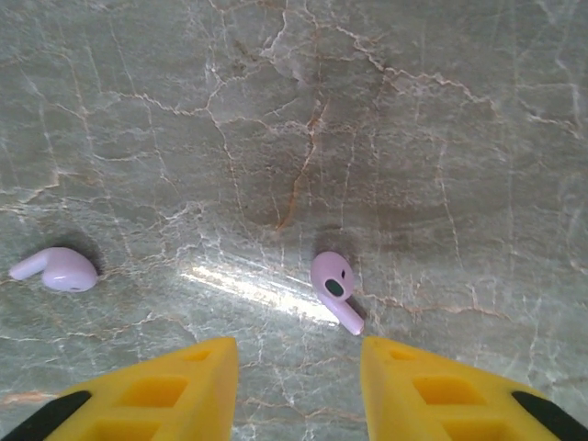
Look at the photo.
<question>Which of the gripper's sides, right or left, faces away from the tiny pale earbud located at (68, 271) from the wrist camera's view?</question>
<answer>right</answer>
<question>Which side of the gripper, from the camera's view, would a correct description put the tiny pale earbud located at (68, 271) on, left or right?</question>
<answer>left</answer>
